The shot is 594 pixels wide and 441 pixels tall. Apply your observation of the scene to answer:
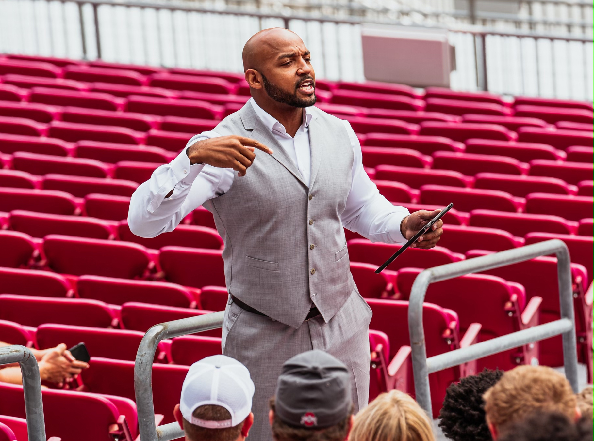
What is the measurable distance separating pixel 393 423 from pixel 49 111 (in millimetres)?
10249

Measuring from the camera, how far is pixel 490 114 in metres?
14.8

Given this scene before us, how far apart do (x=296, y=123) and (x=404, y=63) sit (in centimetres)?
1294

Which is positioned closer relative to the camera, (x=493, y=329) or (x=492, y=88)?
(x=493, y=329)

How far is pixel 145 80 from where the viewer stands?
650 inches

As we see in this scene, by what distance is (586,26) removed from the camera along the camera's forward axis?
938 inches

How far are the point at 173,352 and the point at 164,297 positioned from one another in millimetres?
906

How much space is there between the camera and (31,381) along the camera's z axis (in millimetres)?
5227

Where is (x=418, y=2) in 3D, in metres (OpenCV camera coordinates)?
(2.19, -3.93, 31.33)

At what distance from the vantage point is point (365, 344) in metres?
5.09

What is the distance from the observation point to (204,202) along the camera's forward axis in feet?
15.6

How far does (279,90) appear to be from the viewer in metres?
4.72

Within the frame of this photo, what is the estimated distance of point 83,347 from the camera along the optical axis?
6340 millimetres

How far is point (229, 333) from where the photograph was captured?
4.88 m

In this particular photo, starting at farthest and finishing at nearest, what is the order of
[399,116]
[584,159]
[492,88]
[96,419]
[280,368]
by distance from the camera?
[492,88]
[399,116]
[584,159]
[96,419]
[280,368]

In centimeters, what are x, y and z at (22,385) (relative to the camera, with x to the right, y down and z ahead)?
(-98, 59, 623)

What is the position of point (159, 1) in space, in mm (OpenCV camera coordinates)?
(-2250, -3579, 28422)

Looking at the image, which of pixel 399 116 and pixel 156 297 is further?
pixel 399 116

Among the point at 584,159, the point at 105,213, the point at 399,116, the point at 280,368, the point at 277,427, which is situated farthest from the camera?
the point at 399,116

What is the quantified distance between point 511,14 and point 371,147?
1621cm

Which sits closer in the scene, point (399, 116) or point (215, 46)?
point (399, 116)

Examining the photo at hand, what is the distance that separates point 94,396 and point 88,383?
972mm

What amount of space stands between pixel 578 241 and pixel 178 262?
2.00 m
